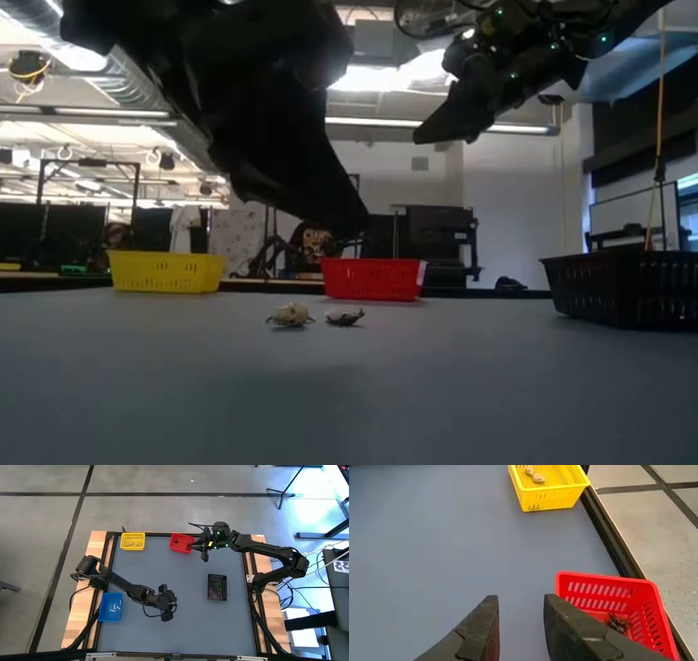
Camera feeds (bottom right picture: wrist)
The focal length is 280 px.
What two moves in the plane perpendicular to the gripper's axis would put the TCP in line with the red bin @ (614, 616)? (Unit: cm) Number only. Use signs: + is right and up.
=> 13.7, -12.1
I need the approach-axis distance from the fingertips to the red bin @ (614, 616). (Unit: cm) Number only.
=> 19.6
